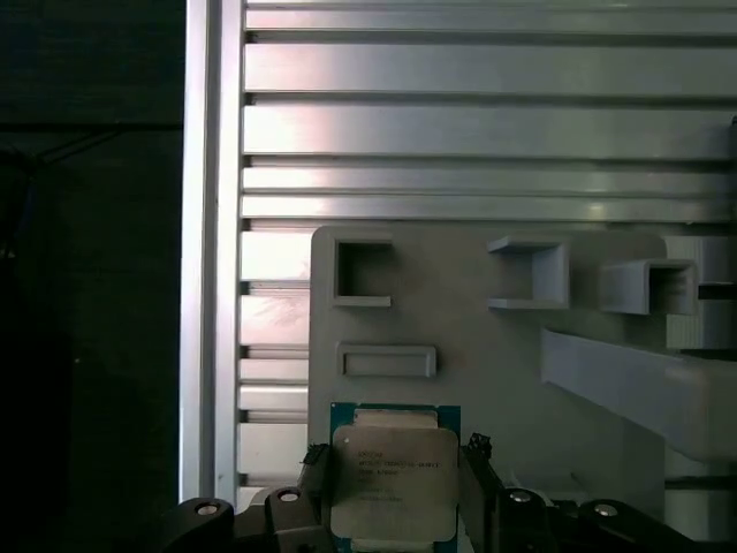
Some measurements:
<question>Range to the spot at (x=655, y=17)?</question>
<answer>28.4 cm.</answer>
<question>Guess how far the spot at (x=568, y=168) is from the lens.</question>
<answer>28.4 cm.</answer>
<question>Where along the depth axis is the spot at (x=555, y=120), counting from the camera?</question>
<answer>28.4 cm.</answer>
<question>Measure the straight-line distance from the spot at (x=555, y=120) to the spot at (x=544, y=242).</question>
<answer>9.6 cm.</answer>
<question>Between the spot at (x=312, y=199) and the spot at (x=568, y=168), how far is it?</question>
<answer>16.1 cm.</answer>
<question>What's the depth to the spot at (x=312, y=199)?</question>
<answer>28.5 cm.</answer>
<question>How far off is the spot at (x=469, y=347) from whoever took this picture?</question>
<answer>27.6 cm.</answer>
